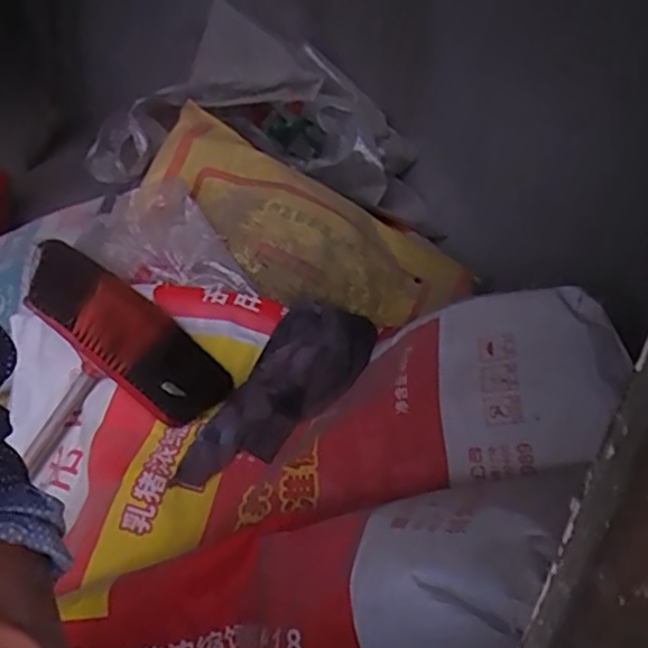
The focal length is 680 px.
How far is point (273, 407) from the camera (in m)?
0.923
